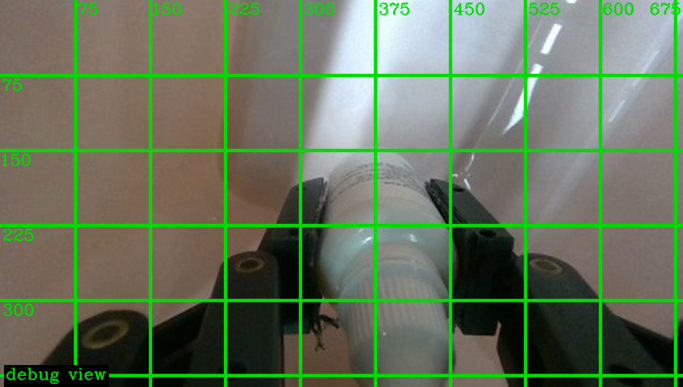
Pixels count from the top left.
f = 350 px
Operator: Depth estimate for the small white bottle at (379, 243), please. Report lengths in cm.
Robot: 7.4
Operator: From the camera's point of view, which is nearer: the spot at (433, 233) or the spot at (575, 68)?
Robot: spot at (433, 233)
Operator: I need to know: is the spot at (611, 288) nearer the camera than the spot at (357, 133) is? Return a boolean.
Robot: False
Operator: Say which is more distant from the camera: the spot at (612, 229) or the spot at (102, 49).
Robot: spot at (612, 229)
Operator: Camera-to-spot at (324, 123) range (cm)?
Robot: 13.8
